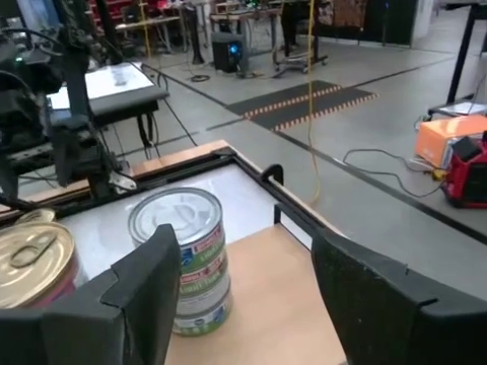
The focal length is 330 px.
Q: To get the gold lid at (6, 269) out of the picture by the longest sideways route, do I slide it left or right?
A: right
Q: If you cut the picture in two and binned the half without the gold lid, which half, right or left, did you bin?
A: right
